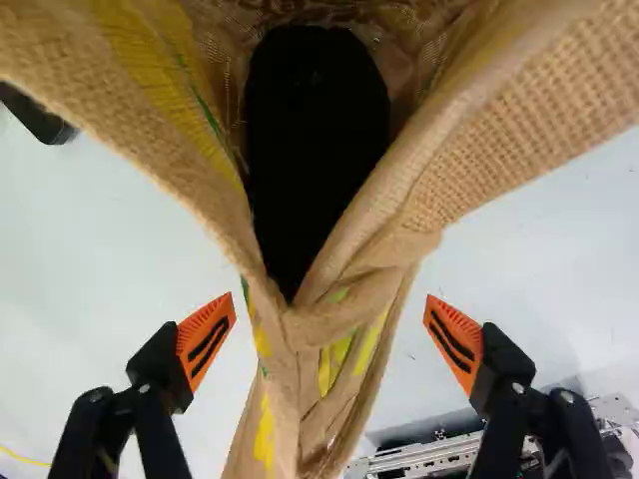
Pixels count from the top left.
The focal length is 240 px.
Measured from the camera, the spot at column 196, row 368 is thirteen centimetres away.
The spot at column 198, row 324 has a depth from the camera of fourteen centimetres.
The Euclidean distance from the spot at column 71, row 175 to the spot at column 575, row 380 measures one hundred two centimetres.
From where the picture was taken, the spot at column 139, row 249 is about forty-four centimetres away.
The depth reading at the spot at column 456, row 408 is fifty-two centimetres.
